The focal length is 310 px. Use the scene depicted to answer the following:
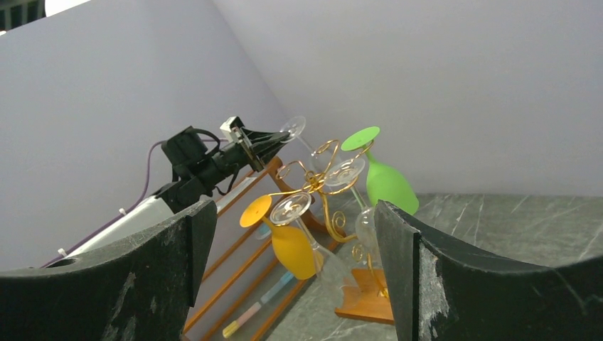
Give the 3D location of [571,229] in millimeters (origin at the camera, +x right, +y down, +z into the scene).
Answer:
(494, 113, 570)

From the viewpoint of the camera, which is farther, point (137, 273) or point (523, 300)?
point (137, 273)

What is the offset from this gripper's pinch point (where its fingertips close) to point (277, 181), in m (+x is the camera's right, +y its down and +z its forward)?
(-0.086, 0.020, 0.821)

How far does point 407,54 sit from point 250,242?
0.649 m

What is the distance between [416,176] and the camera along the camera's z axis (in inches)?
34.48

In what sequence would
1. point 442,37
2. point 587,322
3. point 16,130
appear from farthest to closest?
1. point 16,130
2. point 442,37
3. point 587,322

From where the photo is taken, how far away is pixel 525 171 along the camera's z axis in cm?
66.3

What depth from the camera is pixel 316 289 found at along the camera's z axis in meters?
0.798

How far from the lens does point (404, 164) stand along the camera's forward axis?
874 millimetres

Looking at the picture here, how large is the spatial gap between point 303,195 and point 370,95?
0.440 m

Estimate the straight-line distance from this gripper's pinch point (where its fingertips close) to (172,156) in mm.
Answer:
468

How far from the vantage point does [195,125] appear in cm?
88.6

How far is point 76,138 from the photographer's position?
0.716 metres

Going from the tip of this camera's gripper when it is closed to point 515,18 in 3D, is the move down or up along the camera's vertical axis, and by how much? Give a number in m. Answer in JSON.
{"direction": "up", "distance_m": 0.267}

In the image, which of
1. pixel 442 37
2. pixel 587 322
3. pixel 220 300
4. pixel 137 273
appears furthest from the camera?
pixel 220 300

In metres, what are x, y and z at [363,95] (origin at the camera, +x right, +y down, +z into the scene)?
(0.148, -0.194, 0.814)

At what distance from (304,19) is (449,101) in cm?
40.6

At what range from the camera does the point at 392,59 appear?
0.693m

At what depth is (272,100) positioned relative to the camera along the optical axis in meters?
1.049

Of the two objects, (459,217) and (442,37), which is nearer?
(442,37)

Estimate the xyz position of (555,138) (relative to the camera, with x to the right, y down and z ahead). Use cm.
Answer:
(47.3, -5.9, 58.1)

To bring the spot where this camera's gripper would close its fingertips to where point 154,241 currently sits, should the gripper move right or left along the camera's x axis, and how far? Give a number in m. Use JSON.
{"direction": "left", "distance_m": 0.040}

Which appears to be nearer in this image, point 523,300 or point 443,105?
point 523,300

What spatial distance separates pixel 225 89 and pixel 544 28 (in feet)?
2.560

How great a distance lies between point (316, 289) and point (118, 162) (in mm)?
597

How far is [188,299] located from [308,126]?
955 mm

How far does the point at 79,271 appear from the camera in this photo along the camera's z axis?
0.209ft
